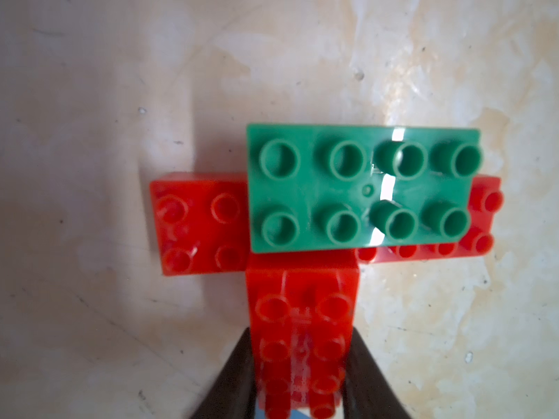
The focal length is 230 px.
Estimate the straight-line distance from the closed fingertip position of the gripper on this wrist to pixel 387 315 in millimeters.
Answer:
56

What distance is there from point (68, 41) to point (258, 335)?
10.5cm

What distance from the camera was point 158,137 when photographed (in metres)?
0.09

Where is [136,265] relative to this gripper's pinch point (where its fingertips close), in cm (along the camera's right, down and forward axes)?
(-6.7, -2.8, 0.7)

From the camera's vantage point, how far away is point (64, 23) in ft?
0.26

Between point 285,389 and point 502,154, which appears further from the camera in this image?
point 502,154

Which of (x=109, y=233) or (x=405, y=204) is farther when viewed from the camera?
(x=109, y=233)

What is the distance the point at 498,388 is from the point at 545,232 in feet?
0.35

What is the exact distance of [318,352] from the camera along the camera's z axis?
0.239ft

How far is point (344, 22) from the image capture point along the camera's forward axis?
3.20 inches

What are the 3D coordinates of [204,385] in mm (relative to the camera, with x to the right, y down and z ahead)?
(-37, 83, 122)

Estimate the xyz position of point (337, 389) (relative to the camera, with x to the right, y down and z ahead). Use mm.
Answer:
(20, 57, 79)

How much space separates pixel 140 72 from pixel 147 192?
39 millimetres

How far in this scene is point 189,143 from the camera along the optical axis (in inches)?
3.53

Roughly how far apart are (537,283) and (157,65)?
0.21m

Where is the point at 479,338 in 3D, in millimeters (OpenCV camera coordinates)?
(119, 72, 132)

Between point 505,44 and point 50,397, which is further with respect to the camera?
point 50,397

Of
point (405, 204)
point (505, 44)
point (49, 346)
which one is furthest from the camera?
point (49, 346)

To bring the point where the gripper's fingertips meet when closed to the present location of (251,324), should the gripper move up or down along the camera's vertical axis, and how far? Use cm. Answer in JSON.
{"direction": "up", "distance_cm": 1.8}

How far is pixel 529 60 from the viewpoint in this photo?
0.09m

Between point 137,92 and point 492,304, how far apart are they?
0.20 m

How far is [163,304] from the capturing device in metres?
0.11

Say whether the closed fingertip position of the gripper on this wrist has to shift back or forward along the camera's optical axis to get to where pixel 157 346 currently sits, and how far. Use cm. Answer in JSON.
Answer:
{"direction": "forward", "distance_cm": 1.8}

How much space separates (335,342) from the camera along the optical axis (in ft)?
0.23

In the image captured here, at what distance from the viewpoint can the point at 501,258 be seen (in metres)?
0.12

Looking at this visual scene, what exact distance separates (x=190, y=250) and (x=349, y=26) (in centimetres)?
9.2

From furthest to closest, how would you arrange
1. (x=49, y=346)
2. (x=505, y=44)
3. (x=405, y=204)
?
(x=49, y=346)
(x=505, y=44)
(x=405, y=204)
